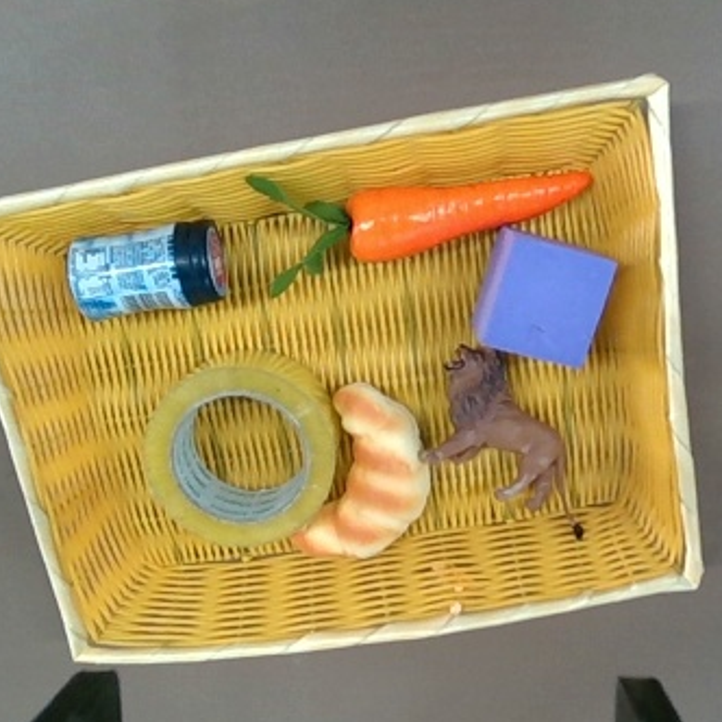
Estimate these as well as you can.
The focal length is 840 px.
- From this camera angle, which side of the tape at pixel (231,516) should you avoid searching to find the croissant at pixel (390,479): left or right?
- Left
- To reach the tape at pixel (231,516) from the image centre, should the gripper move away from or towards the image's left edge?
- Towards
